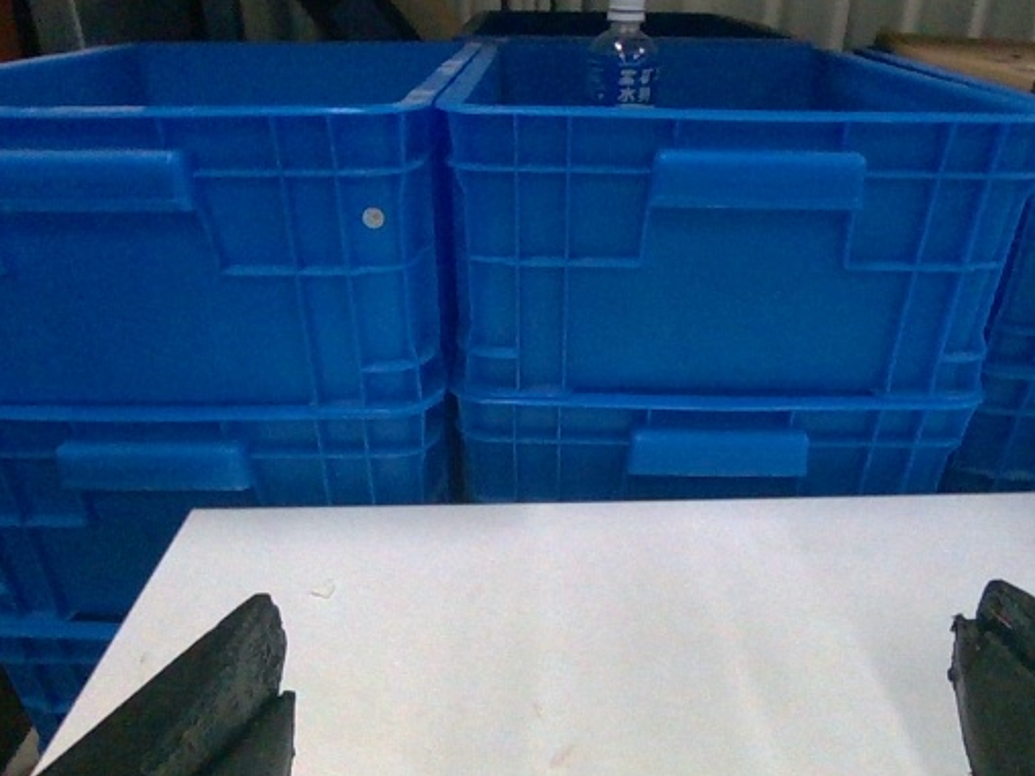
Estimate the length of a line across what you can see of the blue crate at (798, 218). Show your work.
Actual size ≈ 29.9 cm
Opposite edges: (457, 214), (1018, 221)
Size in pixels = sqrt((1018 - 457)^2 + (221 - 214)^2) = 561 px
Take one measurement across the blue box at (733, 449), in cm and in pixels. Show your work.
Actual size ≈ 30.1 cm
Opposite edges: (465, 448), (954, 450)
Size in pixels = sqrt((954 - 465)^2 + (450 - 448)^2) = 489 px
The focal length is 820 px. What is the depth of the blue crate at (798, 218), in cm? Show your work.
Depth = focal length * actual size / size in pixels = 820 * 29.9 / 561 = 43.7 cm
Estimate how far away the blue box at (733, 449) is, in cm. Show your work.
Depth = focal length * actual size / size in pixels = 820 * 30.1 / 489 = 50.5 cm
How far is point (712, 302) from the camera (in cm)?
45.2
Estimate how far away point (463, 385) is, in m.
0.480
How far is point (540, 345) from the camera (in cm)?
46.5
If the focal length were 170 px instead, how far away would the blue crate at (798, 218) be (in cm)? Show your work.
Depth = focal length * actual size / size in pixels = 170 * 29.9 / 561 = 9.1 cm
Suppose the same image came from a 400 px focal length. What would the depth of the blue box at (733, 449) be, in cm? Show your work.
Depth = focal length * actual size / size in pixels = 400 * 30.1 / 489 = 24.6 cm
